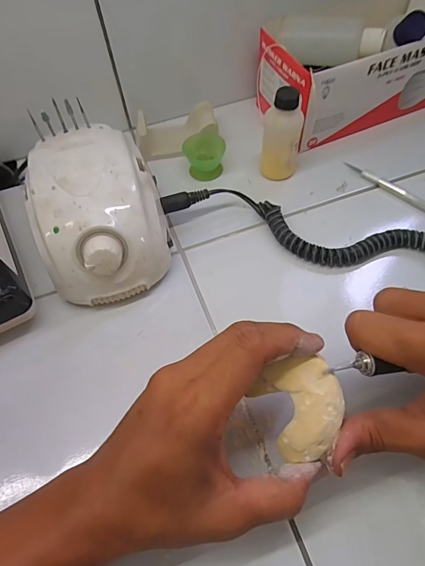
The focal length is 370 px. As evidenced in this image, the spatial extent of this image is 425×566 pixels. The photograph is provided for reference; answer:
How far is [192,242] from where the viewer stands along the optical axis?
357mm

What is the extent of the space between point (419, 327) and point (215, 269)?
0.596 ft

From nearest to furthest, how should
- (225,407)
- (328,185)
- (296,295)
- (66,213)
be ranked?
(225,407) → (66,213) → (296,295) → (328,185)

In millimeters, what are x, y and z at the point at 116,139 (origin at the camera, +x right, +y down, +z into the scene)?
(-82, -123, 321)

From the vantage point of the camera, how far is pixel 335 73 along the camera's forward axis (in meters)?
0.344

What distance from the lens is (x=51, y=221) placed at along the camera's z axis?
28.3cm

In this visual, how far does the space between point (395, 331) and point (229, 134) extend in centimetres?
31.3

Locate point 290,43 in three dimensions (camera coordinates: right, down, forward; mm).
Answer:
(78, -238, 371)

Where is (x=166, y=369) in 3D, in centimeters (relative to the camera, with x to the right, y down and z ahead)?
(-2.5, 4.8, 20.6)

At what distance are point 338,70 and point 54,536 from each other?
1.336 ft

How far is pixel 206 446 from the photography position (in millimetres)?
187

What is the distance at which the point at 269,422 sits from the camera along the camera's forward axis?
0.878 ft

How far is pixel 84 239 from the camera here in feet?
0.918

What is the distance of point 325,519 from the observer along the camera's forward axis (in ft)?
0.776

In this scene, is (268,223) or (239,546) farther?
(268,223)

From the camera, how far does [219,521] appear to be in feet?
0.626

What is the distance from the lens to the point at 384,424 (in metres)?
0.212

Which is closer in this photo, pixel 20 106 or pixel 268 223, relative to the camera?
pixel 268 223

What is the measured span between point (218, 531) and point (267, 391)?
7.6 cm

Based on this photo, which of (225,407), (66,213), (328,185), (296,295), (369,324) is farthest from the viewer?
(328,185)

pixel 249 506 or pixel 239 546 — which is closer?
pixel 249 506

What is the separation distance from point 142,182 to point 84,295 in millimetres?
104

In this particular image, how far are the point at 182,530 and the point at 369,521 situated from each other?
0.407 feet
